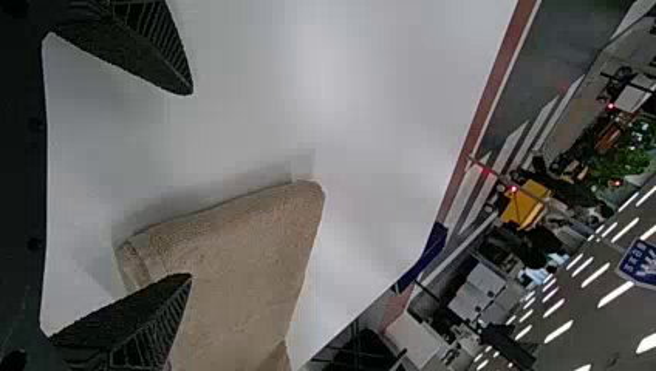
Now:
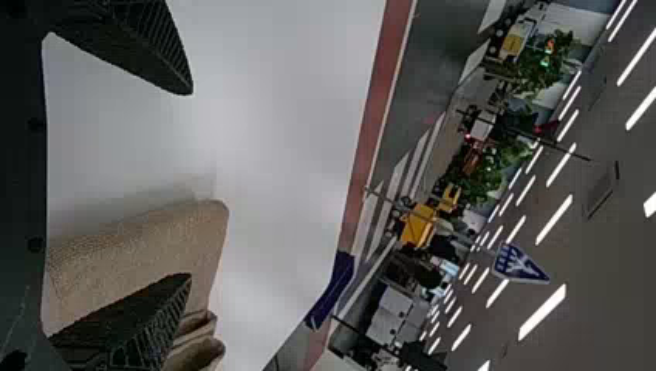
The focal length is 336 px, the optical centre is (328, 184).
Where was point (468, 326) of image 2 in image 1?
[569, 322]
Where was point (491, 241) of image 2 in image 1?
[618, 234]
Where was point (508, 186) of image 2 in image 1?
[655, 172]
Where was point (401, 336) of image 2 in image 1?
[486, 315]
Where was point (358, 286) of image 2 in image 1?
[446, 257]
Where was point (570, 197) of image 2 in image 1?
out of view
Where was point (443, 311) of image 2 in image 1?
[540, 299]
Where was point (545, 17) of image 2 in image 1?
out of view
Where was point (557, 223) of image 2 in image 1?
out of view
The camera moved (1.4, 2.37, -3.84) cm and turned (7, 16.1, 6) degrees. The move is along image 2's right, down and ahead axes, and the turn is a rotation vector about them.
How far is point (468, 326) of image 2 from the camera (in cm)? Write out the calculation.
Match in image 1: (569, 322)
Lens distortion: small
Without the rotation = (569, 322) rotated by (-7, -16.1, -6) degrees = (468, 328)
Disparity in y = 328 - 326 = 2 px, too small to triangulate
Depth ≈ 658.6 cm
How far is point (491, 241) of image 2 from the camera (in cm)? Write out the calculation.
Match in image 1: (618, 234)
Lens distortion: small
Without the rotation = (618, 234) rotated by (-7, -16.1, -6) degrees = (491, 243)
Disparity in y = 243 - 241 = 2 px, too small to triangulate
Depth ≈ 813.3 cm
